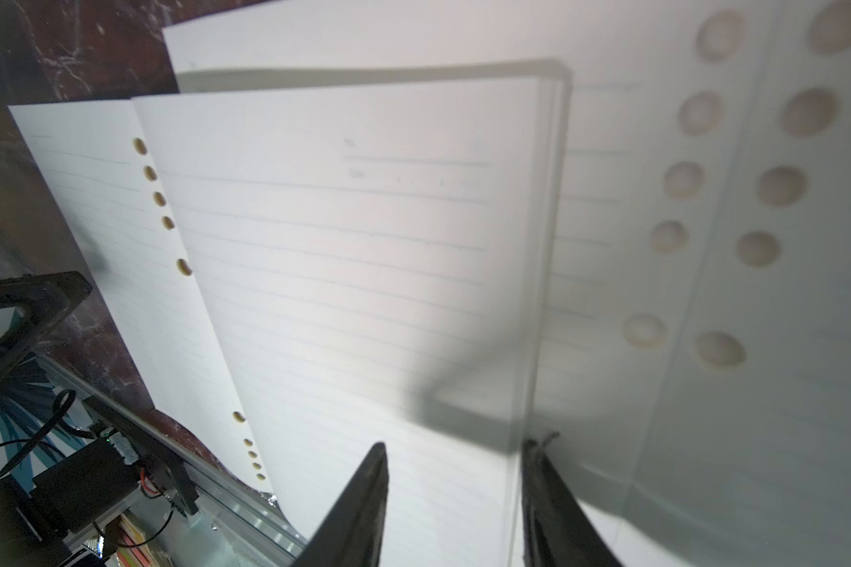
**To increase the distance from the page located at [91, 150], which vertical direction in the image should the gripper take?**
down

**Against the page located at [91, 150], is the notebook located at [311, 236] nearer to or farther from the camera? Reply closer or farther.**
closer

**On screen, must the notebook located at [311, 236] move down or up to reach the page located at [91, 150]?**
up

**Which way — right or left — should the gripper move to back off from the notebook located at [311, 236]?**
right

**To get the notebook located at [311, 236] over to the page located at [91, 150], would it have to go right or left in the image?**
left

